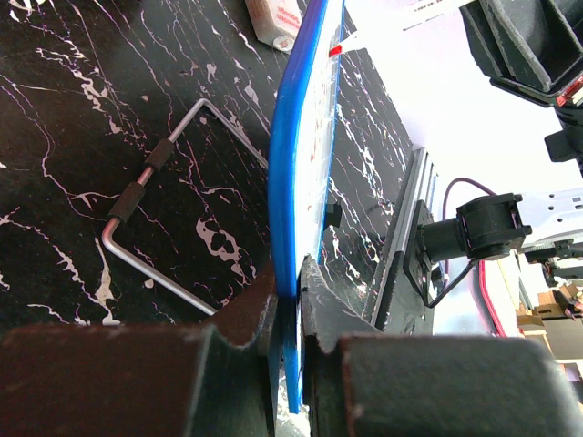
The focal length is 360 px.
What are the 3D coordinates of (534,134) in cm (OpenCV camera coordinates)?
(50.0, -18.1, 72.7)

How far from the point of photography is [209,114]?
0.929 ft

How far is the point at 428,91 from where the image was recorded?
0.739 metres

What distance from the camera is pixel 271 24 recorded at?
35.6cm

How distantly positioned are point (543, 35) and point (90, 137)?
0.837ft

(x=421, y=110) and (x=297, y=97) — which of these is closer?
(x=297, y=97)

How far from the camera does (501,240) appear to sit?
0.469 meters

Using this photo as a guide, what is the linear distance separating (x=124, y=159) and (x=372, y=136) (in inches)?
16.94

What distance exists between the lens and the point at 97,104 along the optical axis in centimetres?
21.0

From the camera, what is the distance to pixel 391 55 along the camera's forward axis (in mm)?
720

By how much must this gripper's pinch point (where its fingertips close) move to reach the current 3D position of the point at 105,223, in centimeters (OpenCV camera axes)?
(-10.1, -1.8, 4.5)

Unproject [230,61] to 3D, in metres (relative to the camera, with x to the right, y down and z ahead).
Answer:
(-0.057, -0.148, 0.325)

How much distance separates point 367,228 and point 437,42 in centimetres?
45.8

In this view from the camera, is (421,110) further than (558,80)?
Yes

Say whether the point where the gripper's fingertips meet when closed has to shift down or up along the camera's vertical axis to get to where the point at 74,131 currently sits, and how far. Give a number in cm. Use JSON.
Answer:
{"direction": "up", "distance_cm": 6.9}

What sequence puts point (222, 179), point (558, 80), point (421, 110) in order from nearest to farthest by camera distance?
point (558, 80), point (222, 179), point (421, 110)

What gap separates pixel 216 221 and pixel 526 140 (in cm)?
74.9

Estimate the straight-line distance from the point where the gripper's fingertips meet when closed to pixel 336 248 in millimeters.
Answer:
239

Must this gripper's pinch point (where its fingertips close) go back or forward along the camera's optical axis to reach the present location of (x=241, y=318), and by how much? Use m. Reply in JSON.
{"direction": "back", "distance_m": 0.061}

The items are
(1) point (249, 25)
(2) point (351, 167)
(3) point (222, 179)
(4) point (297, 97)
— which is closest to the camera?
(4) point (297, 97)

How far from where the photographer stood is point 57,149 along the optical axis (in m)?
0.185

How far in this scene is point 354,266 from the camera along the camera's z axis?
40.3 centimetres

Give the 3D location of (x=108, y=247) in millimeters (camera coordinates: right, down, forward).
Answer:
(-99, 14, 190)

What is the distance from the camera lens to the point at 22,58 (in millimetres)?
184

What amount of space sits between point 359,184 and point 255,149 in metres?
0.199

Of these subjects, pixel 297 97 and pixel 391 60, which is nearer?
pixel 297 97

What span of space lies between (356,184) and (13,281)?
383mm
